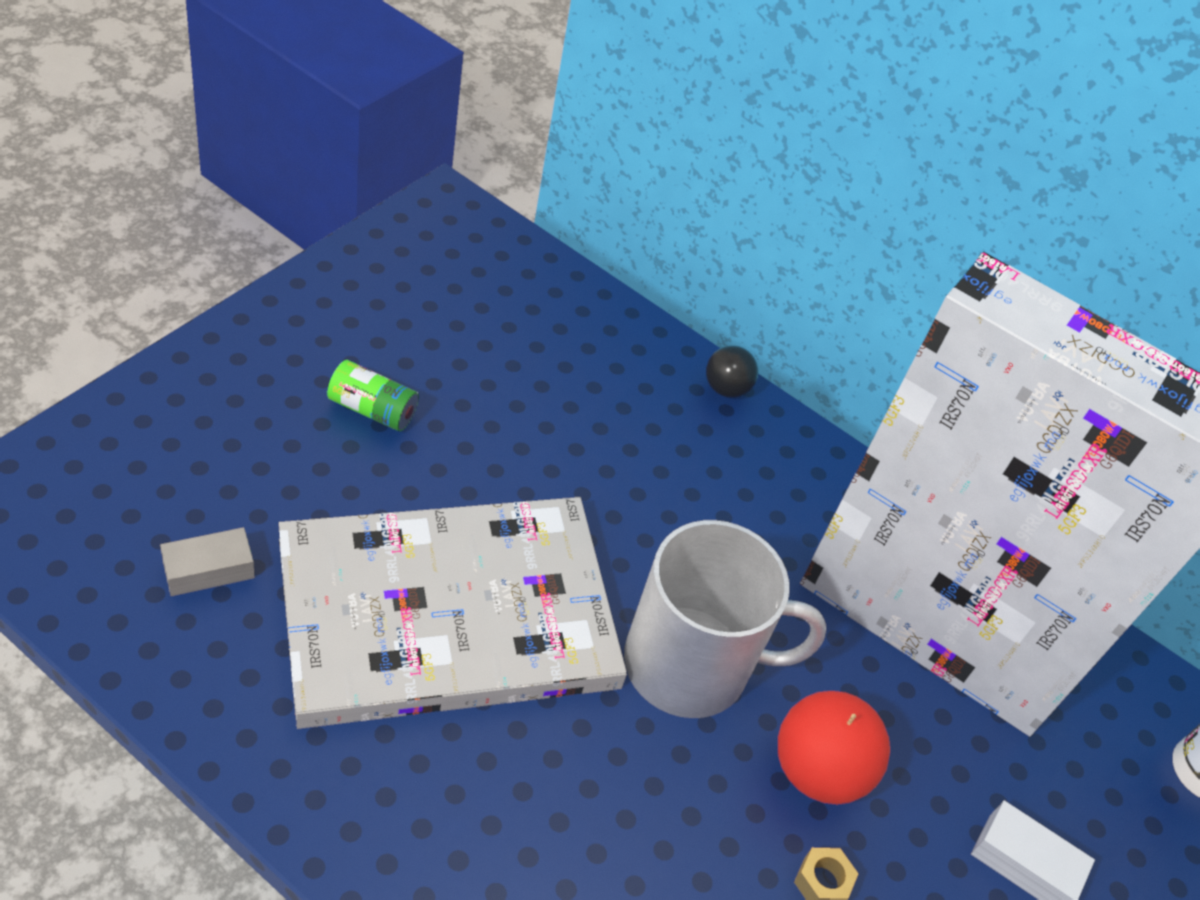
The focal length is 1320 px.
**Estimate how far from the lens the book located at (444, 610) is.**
It's about 893 mm away.

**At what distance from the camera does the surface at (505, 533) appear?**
941 mm or so.

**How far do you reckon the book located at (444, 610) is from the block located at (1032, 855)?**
415 mm

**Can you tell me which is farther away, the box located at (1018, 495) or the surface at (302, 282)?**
The surface at (302, 282) is more distant.

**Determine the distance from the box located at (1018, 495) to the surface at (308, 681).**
I'd say 460 mm.

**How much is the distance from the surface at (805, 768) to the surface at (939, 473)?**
I get 205 mm.

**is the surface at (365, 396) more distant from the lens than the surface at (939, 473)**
yes

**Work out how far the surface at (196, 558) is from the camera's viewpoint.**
887 mm or so.

